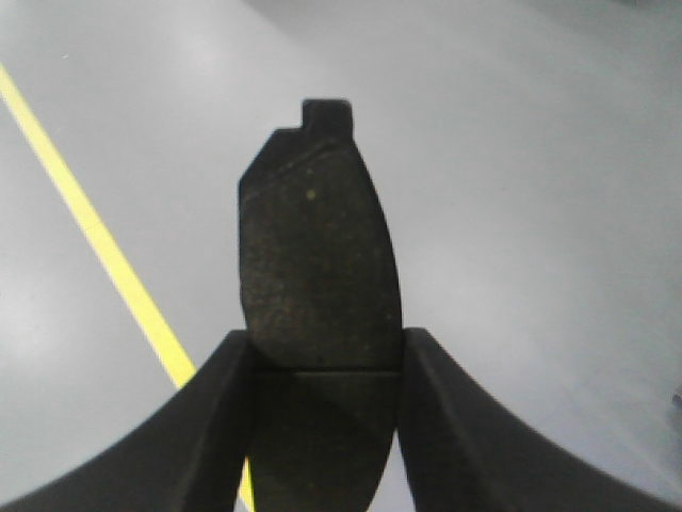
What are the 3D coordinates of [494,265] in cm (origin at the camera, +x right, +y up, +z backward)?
(41.8, -7.4, -130.5)

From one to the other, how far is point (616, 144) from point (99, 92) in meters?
1.689

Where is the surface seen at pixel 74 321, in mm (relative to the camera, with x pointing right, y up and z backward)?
(-618, -212, -1302)

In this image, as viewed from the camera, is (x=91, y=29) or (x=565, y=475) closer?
(x=565, y=475)

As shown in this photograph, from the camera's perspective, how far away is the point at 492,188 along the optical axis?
1453mm

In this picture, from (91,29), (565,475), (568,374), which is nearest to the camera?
(565,475)

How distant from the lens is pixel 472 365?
1.150 m

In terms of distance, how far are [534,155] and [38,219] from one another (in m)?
1.431

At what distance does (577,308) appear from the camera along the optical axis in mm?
1216

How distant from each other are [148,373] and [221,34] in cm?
136.1

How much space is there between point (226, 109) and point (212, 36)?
447 millimetres

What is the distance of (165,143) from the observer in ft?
5.498

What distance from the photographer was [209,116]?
1734 mm

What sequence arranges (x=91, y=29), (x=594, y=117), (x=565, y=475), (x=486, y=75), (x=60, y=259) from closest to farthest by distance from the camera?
(x=565, y=475)
(x=60, y=259)
(x=594, y=117)
(x=486, y=75)
(x=91, y=29)

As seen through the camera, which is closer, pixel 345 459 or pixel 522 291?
pixel 345 459

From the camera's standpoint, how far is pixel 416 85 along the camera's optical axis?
5.725 feet

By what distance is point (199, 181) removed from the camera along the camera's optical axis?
1556mm

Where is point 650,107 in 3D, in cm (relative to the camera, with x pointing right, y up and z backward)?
(97.4, 38.5, -158.9)

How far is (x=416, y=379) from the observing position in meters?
0.107

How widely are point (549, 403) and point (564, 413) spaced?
0.032m

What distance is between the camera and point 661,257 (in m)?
1.284

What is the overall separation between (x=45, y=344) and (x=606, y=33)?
1973 millimetres
